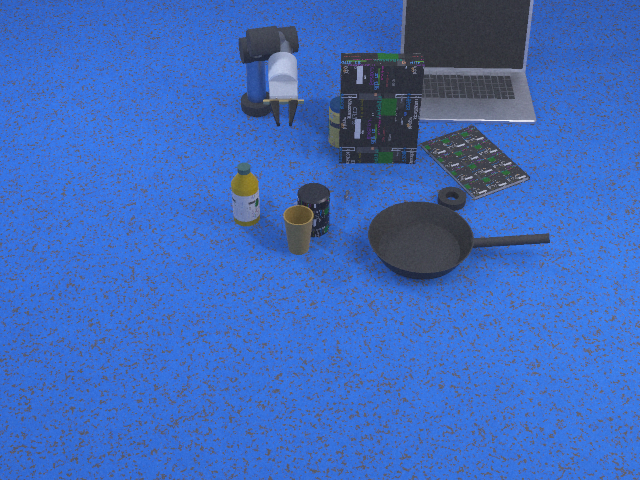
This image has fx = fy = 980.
How far is the laptop near (471, 59) from me, looking through this camera?
Approximately 2.75 m
How much distance separates the camera from the bottle near (245, 196)?
Approximately 2.24 m
The pan near (430, 239) is how far from the camera?
Approximately 2.26 m
From where the camera is, is the point at (203, 19) the more distant one compared to the can near (317, 205)? Yes or no?
Yes
What's the camera's distance to the point at (375, 42)?
Approximately 2.90 m
So which is further, the point at (355, 445) or the point at (450, 121)?
The point at (450, 121)
